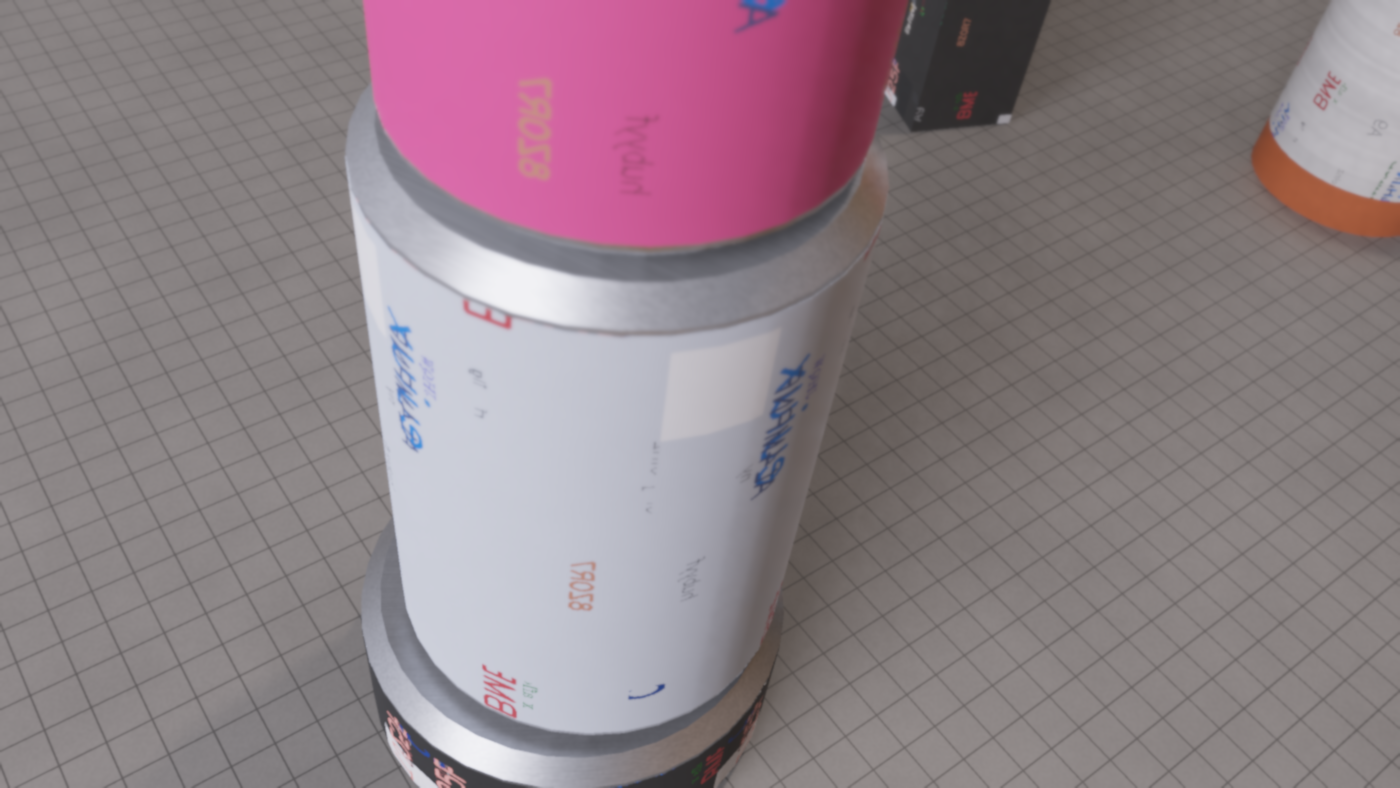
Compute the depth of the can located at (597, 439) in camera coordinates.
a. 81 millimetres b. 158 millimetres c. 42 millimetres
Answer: b.
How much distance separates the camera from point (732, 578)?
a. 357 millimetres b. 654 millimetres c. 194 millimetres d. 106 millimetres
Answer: c.
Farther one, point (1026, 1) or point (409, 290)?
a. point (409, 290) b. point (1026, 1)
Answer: b.
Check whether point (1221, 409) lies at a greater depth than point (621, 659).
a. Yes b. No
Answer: a.
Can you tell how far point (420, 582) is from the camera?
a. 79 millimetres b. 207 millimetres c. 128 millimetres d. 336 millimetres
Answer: b.
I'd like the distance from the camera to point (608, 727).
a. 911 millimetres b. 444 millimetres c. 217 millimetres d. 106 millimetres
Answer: c.
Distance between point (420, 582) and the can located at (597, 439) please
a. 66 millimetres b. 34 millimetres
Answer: a.
